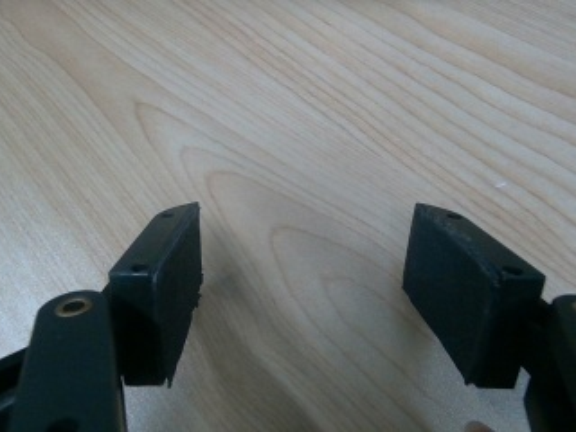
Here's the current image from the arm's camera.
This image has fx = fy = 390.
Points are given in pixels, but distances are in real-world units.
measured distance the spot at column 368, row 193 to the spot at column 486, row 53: 0.09 metres
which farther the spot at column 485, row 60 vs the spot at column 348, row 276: the spot at column 485, row 60
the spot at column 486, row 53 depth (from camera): 0.16 metres
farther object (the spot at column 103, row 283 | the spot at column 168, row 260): the spot at column 103, row 283
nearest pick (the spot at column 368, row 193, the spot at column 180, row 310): the spot at column 180, row 310
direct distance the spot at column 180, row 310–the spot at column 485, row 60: 0.15 metres
